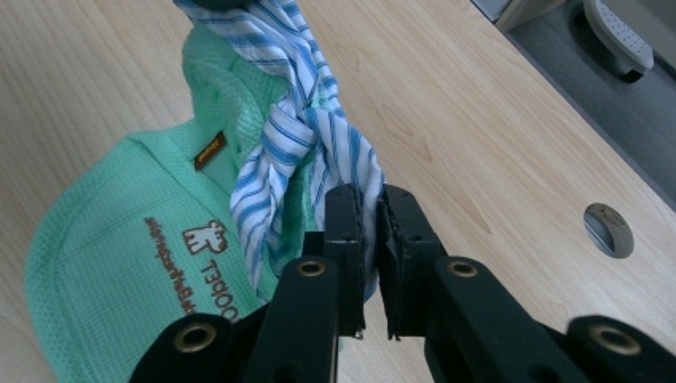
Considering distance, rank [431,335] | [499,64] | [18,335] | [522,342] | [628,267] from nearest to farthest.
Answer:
[522,342] < [431,335] < [18,335] < [628,267] < [499,64]

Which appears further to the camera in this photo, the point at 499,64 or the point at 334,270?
the point at 499,64

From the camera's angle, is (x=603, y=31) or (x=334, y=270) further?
(x=603, y=31)

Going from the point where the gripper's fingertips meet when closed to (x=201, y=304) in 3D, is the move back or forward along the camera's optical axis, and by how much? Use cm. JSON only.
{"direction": "forward", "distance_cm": 7.6}

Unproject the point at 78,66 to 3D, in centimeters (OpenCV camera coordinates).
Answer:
(-17.7, -8.6, 23.5)

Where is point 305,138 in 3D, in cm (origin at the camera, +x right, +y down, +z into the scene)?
(-0.9, -1.6, 10.1)

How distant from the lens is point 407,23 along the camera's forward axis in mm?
332

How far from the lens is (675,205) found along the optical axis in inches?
42.34

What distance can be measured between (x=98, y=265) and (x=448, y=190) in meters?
0.23

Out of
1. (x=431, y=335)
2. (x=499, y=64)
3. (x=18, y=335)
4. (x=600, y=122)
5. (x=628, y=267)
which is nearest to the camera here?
(x=431, y=335)

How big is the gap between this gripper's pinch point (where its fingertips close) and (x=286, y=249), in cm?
2.9

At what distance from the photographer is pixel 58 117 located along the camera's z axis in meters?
0.22

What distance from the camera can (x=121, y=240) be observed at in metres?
0.19

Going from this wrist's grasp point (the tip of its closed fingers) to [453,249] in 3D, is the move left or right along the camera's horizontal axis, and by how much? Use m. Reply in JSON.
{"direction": "right", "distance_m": 0.074}

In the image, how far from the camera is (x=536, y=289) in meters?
0.25

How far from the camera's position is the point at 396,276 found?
0.08m

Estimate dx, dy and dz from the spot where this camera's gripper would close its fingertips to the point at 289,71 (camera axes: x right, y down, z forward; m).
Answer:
(-0.025, -0.048, 0.002)

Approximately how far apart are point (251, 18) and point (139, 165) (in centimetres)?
13.9

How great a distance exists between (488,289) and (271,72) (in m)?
0.10

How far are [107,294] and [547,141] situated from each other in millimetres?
354

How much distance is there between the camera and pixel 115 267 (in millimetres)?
188

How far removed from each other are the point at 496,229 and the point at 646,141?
1327 millimetres

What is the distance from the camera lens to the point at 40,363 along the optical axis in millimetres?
166

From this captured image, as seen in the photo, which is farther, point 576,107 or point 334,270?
point 576,107

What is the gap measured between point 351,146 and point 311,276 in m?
0.04

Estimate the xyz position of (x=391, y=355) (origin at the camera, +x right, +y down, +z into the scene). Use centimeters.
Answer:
(3.3, 9.7, 20.6)

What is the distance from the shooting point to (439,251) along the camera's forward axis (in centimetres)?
7.5
